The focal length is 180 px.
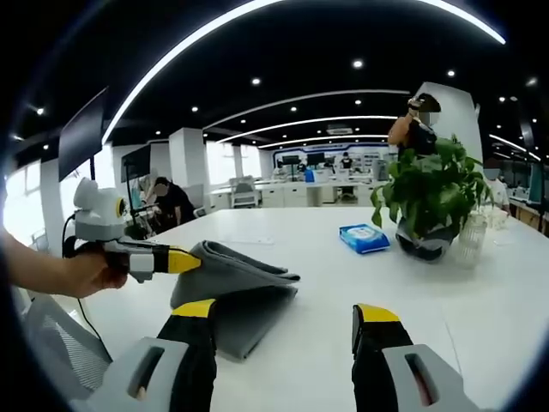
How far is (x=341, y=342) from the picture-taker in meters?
0.212

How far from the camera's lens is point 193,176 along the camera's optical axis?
3946 millimetres

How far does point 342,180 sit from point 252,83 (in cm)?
248.6

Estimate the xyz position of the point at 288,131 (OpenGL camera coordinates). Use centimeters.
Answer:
(19.1, 273.8, -517.9)

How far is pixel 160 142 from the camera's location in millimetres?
3716

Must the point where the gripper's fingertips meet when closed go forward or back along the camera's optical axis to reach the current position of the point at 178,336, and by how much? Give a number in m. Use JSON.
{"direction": "back", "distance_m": 0.068}

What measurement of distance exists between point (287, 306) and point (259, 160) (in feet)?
18.349

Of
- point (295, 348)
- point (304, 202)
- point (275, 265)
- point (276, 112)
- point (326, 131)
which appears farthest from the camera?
point (326, 131)

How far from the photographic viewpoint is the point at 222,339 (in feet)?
0.742

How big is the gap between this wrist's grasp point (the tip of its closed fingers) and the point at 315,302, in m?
0.214

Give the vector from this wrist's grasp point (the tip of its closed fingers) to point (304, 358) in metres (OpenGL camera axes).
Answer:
(0.019, -0.134, -0.066)

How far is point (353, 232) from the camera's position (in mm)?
552

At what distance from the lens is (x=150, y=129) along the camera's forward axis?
3.112 m

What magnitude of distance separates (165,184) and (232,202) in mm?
1391

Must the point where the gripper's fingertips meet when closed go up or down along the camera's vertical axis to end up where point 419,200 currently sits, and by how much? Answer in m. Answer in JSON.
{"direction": "up", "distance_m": 0.100}

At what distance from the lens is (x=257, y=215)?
1045 millimetres

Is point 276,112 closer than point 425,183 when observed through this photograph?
No

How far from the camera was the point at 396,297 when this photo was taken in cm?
27.5

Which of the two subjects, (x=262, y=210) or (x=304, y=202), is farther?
(x=304, y=202)

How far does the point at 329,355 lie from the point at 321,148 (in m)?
5.715

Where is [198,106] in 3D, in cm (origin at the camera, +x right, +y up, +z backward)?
(-178.2, 241.7, -299.7)

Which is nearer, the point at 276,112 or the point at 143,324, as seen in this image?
the point at 143,324

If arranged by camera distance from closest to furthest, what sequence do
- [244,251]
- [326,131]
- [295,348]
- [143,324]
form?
[295,348] → [143,324] → [244,251] → [326,131]

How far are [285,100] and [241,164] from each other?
248.7 centimetres

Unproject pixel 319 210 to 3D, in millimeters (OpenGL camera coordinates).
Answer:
(212, 51, -1025)

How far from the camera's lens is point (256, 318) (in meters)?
0.276

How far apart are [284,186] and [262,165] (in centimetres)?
293.1
